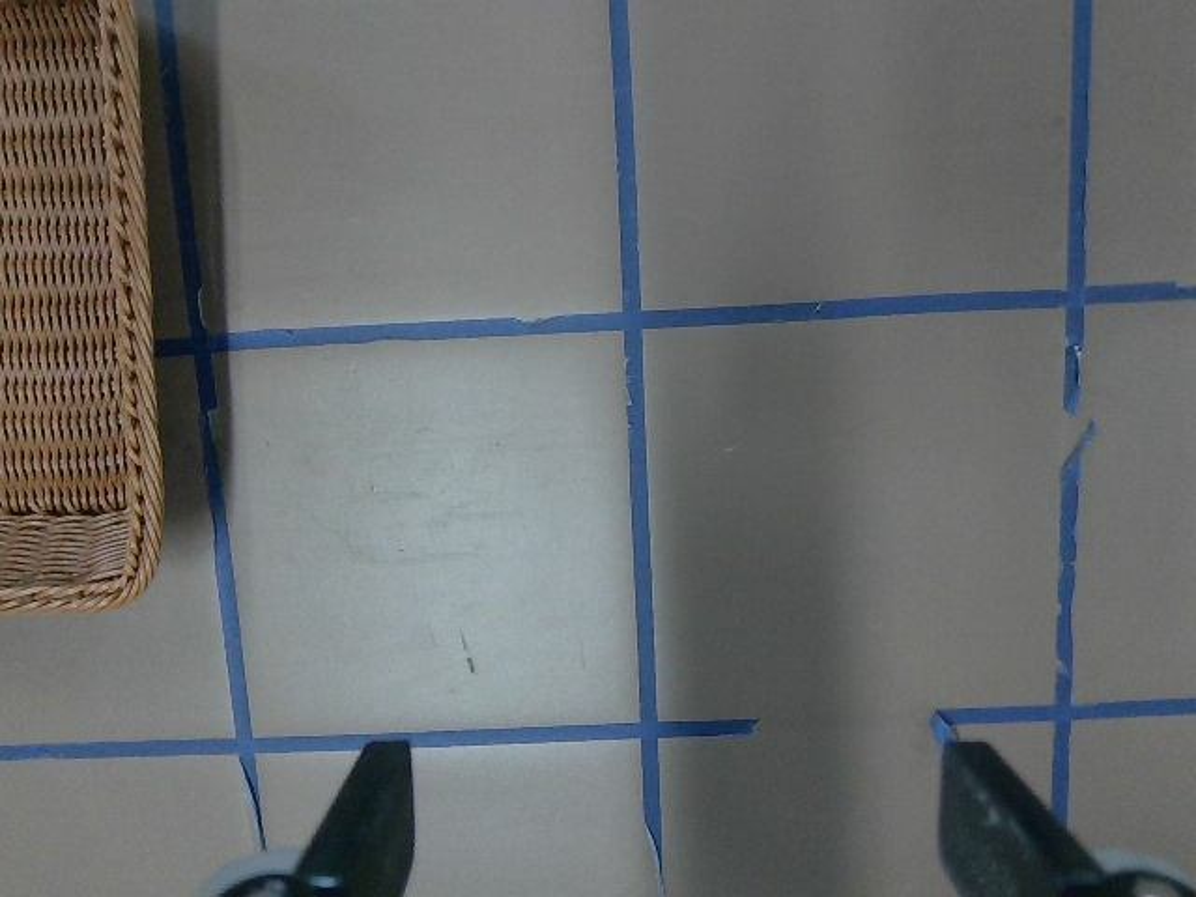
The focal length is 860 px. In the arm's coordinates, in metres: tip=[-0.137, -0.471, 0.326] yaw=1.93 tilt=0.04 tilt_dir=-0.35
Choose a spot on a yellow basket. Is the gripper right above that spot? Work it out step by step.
Yellow basket: pixel (81, 462)
Spot straight below the gripper: (639, 475)
Error right in the image ≈ -0.309 m
Error up in the image ≈ 0.011 m
Image right, in the arm's axes = (cos(yaw), sin(yaw)) = (cos(1.93), sin(1.93)) = (-0.352, 0.936)
Image up, in the arm's axes = (-sin(yaw), cos(yaw)) = (-0.936, -0.352)
Move = error right · image right + error up · image up = -0.309 · (-0.352, 0.936) + 0.011 · (-0.936, -0.352) = (0.098, -0.293) m
Target = tip + move = (-0.137, -0.471) + (0.098, -0.293) = (-0.039, -0.764) m
Length of the move = √(0.098² + (-0.293)²) = 0.309 m
Lined up (within 0.02 m)? 0.309 ≥ 0.02, so no
